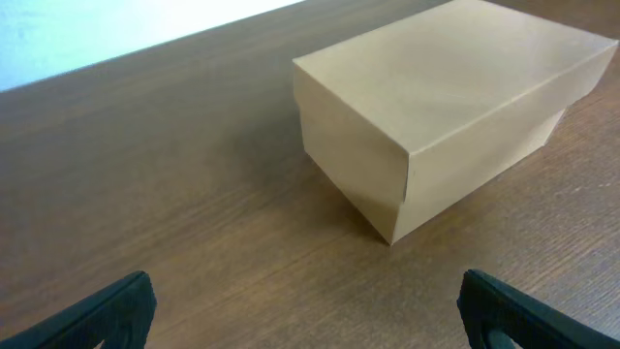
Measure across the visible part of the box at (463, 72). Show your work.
Real size ≈ 22.2 cm
Endpoints: (320, 166), (544, 20)
Size in the image = √((544 − 320)² + (166 − 20)²) = 267 px
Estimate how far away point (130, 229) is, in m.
0.280
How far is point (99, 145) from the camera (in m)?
0.365
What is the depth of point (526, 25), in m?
0.255
